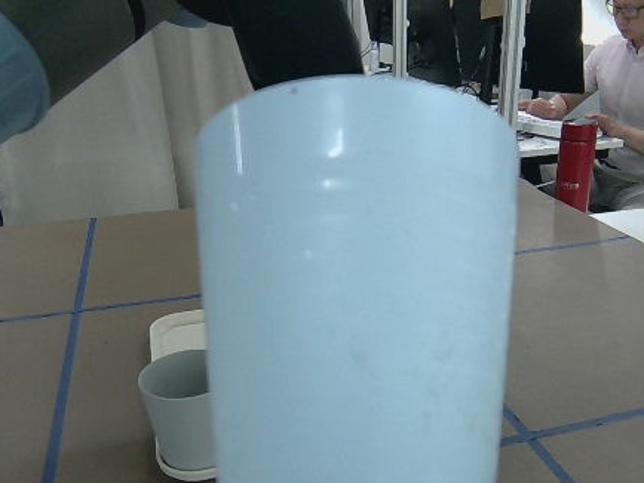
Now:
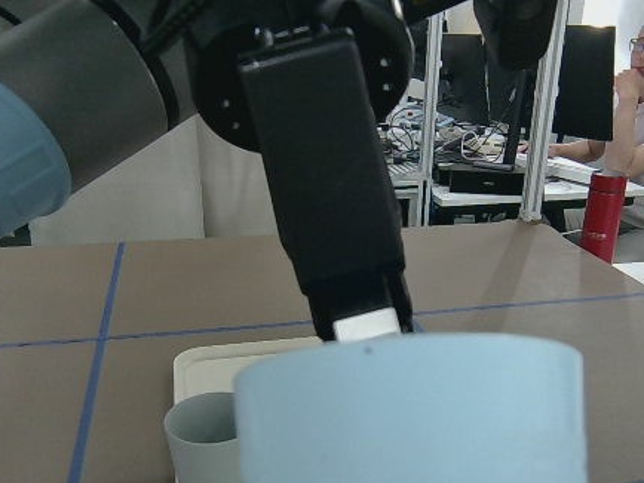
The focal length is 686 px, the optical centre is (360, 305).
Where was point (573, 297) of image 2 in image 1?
[548, 245]
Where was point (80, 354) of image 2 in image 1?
[56, 328]
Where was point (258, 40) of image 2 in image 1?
out of view
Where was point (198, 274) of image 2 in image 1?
[172, 244]
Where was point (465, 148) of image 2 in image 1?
hidden
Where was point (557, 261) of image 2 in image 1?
[531, 212]
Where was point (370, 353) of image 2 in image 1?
moved
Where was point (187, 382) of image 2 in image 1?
[164, 346]
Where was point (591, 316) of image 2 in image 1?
[565, 262]
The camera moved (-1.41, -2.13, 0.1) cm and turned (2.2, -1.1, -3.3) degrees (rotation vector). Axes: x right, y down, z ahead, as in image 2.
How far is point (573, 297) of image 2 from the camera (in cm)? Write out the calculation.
Match in image 1: (548, 245)
Lens distortion: small
Without the rotation = (548, 245) rotated by (-2.2, 1.1, 3.3) degrees = (564, 283)
Parallax in y = 283 − 297 = -14 px
Pixels from centre = 283 − 305 = -22 px
Depth = (focal length × move down − pixels from centre × move ahead) / parallax = (686 × (-2.13) − (-22) × 0.1) / (-14) = (-1461.18 − (-2.2)) / (-14) = -1458.98 / (-14) = 104.2 cm
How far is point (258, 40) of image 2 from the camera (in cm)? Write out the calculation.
Match in image 1: out of view, so can't triangulate
Estimated depth ≈ 20.8 cm
